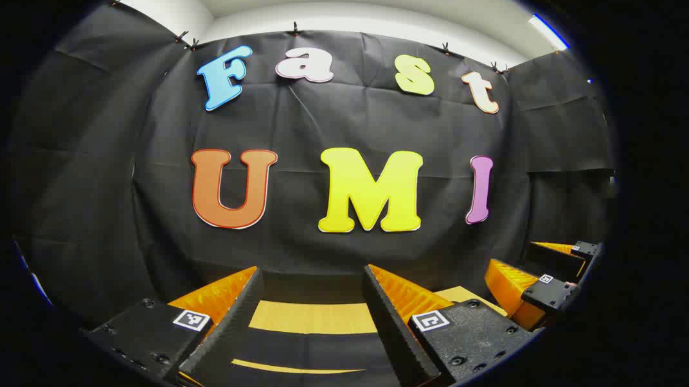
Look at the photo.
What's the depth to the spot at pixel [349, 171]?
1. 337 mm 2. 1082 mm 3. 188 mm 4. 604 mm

4. 604 mm

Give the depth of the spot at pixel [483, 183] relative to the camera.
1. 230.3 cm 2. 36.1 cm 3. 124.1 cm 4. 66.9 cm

4. 66.9 cm

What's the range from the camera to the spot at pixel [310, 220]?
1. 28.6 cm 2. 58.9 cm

2. 58.9 cm

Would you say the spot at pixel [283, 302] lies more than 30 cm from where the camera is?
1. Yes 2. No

1. Yes

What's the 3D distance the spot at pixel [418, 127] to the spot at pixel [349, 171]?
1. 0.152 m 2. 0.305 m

2. 0.305 m

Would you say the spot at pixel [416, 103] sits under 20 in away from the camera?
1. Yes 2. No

2. No

